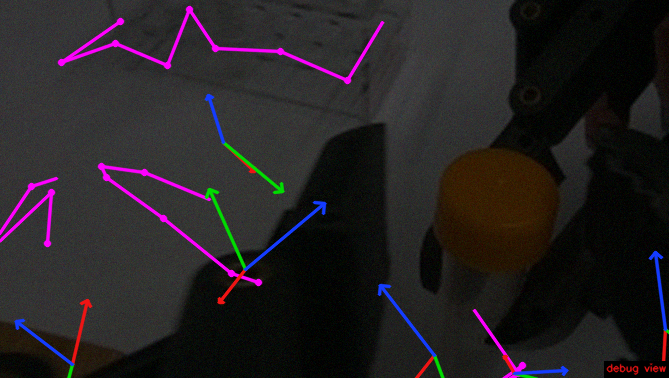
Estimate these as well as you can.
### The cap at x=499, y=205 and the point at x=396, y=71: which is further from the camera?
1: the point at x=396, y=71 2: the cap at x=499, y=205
1

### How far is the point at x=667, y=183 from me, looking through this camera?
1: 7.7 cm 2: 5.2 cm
1

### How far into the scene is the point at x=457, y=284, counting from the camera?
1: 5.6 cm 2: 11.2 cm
2

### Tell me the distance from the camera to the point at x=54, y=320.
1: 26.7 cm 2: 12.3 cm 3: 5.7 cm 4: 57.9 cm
1

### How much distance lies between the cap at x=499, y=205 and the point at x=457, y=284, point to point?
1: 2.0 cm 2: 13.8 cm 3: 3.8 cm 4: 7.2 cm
1

